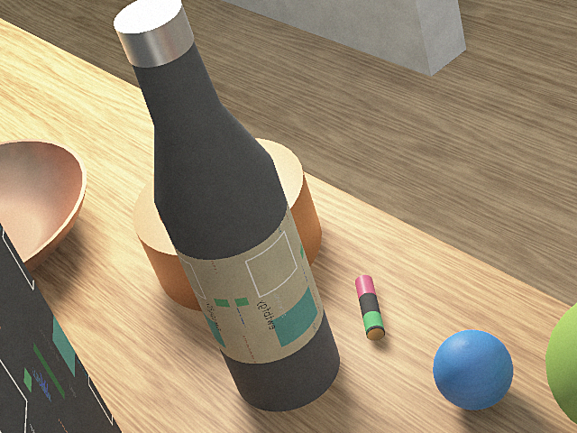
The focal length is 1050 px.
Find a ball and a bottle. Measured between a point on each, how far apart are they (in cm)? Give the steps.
Ball: at (472, 369), depth ≈ 50.7 cm
Bottle: at (228, 219), depth ≈ 47.8 cm
Gap across the image ≈ 13.7 cm
Depth gap = 50.7 - 47.8 = 2.9 cm
Total distance = √(gap across the image² + depth gap²) = √(13.7² + 2.9²) = 14.0 cm
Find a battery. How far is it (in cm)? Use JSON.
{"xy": [370, 308], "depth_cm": 59.0}
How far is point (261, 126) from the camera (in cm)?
216.2
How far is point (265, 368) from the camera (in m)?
0.542
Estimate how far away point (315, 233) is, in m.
0.648
